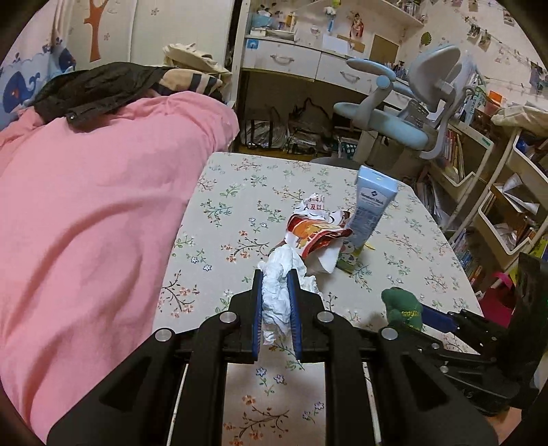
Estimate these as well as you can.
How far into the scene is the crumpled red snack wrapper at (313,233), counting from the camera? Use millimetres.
211 mm.
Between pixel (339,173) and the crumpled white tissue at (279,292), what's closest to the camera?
The crumpled white tissue at (279,292).
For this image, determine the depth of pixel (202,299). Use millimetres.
198 mm.
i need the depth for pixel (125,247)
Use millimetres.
187 mm.
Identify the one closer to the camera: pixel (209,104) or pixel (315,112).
Pixel (209,104).
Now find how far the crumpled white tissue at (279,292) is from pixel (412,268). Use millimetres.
273 mm.
